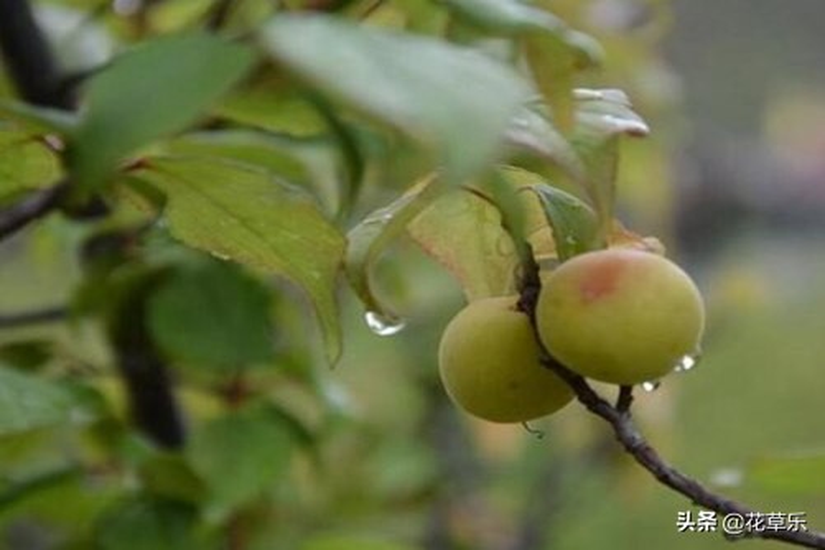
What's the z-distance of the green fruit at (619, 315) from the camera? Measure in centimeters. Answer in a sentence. It's about 53.6 cm away.
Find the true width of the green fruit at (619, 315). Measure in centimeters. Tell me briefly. Approximately 3.2 cm.
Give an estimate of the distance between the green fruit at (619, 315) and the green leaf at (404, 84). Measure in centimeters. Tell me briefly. ~11.1 cm
